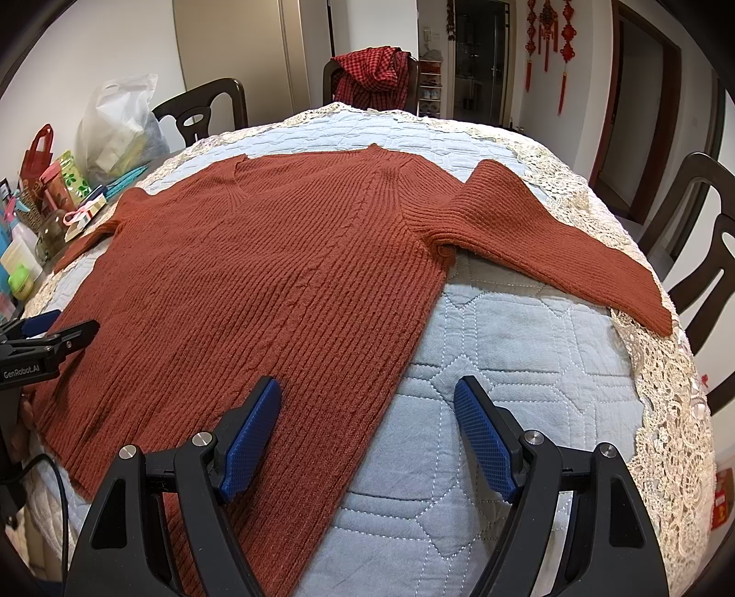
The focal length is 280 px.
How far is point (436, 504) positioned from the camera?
0.084 metres

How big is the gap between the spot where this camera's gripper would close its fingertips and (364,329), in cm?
2.7

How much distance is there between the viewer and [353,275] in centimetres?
15.4

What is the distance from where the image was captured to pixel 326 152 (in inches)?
11.88

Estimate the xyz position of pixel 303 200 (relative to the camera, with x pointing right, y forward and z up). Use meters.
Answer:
(-0.051, 0.219, 0.090)

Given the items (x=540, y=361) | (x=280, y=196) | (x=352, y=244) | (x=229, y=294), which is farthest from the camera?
(x=280, y=196)

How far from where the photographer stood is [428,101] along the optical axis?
238.8 centimetres

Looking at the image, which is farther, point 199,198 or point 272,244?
point 199,198

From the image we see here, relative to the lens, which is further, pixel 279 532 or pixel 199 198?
pixel 199 198

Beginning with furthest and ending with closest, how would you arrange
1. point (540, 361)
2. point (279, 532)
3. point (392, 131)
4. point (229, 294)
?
point (392, 131) → point (229, 294) → point (540, 361) → point (279, 532)

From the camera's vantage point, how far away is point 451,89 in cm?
228.1

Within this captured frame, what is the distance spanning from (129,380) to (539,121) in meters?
3.234

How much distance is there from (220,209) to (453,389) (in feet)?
0.800

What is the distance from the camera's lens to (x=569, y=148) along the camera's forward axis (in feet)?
5.100

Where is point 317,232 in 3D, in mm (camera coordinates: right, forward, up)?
(-32, 184, 51)

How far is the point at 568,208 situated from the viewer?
218mm

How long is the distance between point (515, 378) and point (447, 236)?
8.7 cm

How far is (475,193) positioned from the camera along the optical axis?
0.167 metres

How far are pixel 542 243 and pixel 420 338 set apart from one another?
12.1 cm

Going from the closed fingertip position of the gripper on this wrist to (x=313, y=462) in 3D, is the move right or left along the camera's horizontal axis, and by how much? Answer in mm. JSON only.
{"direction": "left", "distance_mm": 20}

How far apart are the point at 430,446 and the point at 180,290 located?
0.553 ft

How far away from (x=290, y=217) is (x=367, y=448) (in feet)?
0.556

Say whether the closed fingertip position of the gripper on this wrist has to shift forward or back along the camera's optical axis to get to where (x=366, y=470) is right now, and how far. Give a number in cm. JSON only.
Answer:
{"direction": "back", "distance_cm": 3.4}

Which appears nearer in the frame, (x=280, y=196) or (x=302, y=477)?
(x=302, y=477)

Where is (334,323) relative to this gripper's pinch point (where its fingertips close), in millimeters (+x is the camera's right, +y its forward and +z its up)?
(-16, 5, 29)

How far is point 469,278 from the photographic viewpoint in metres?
0.159

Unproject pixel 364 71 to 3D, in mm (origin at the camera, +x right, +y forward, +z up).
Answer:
(-1, 726, 827)
